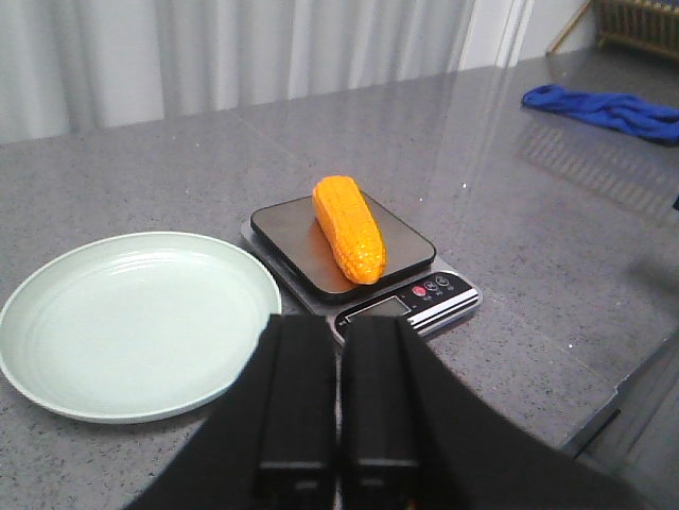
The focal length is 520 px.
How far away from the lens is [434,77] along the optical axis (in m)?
1.03

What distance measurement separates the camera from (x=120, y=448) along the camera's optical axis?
320mm

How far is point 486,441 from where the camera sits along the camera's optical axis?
0.07 metres

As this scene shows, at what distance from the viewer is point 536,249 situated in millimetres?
553

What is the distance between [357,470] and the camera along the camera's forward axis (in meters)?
0.07

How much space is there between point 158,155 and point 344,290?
360 mm

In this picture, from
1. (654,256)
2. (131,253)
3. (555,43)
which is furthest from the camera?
(555,43)

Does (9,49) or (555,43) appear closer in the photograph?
(9,49)

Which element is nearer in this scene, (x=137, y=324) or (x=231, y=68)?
(x=137, y=324)

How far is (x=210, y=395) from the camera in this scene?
1.075 feet

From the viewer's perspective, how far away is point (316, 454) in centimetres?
7.4

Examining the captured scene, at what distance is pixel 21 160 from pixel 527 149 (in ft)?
2.20

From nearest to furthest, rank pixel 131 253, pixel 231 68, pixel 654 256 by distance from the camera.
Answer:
pixel 131 253 → pixel 654 256 → pixel 231 68

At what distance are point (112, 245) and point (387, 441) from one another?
425mm

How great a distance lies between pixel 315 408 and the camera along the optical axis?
3.26 inches

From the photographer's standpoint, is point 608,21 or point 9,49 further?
point 608,21

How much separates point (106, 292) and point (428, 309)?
26.2 cm

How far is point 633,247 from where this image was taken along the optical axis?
1.895ft

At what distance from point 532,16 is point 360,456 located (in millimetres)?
1234

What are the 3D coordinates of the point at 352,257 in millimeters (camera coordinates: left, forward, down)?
(-10, 414, 21)

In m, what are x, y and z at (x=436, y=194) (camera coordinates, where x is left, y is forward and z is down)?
(-0.117, 0.635, -0.044)

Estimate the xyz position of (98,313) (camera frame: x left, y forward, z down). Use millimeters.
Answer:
(188, 406, 64)

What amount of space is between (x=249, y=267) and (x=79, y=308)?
135mm
